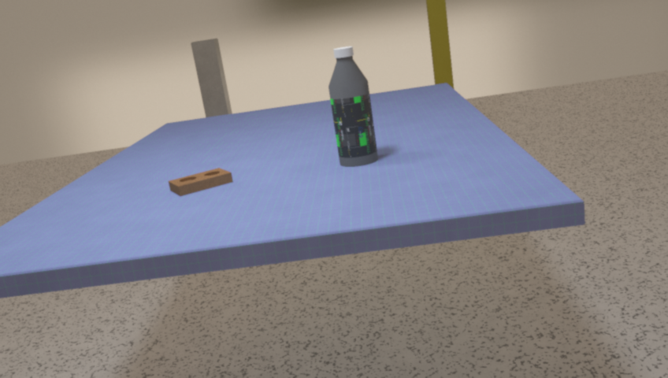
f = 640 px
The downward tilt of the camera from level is 15 degrees.
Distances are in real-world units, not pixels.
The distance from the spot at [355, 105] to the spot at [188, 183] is 0.286 m.
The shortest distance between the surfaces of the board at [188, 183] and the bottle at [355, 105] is 0.174 m.
